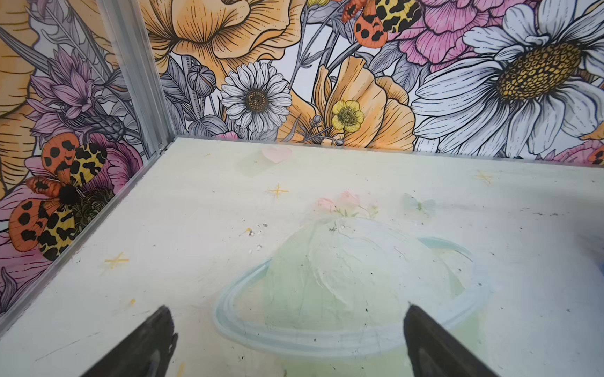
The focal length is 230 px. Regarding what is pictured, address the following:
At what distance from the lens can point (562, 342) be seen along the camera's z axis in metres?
0.21

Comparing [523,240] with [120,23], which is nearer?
[523,240]

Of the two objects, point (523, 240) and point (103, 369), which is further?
point (523, 240)

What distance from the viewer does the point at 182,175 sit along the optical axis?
0.35 metres

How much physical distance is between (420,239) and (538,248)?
13.7 cm

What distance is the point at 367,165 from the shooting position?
40.0cm

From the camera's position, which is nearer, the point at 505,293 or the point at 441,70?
the point at 505,293

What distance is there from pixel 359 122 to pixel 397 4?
0.17 meters

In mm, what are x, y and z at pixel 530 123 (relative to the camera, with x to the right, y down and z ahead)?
(402, -107, 435)

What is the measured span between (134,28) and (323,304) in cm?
47.2

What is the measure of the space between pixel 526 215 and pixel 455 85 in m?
0.21

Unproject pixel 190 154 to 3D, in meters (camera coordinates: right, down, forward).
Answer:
(-0.192, -0.054, 0.393)

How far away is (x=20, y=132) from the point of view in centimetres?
24.1

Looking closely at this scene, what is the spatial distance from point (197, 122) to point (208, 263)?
0.32 m

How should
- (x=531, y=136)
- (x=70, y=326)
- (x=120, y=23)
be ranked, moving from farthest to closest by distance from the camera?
1. (x=531, y=136)
2. (x=120, y=23)
3. (x=70, y=326)

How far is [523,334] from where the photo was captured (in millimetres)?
217

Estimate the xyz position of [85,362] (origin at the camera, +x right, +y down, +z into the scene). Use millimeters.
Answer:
(-171, 128, 177)

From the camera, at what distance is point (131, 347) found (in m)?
0.07

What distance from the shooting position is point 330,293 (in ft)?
0.77

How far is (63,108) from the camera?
11.23 inches

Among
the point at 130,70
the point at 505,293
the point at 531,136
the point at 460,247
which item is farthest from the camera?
the point at 531,136

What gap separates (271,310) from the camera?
21.7 centimetres

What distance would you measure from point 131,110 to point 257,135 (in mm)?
225
